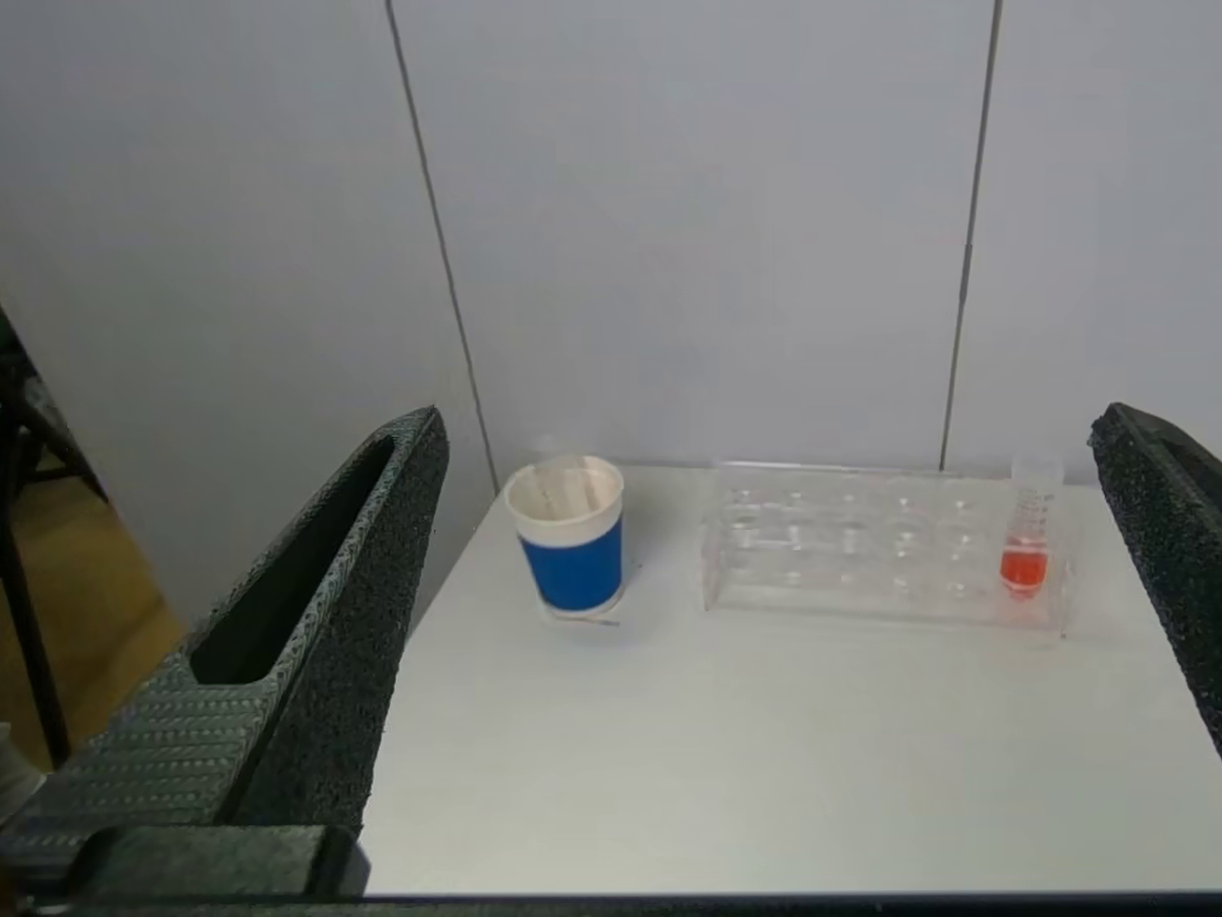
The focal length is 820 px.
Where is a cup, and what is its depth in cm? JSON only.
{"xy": [563, 492], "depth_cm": 57.3}
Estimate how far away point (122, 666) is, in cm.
170.1
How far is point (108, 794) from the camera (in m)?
0.064
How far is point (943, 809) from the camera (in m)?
0.441
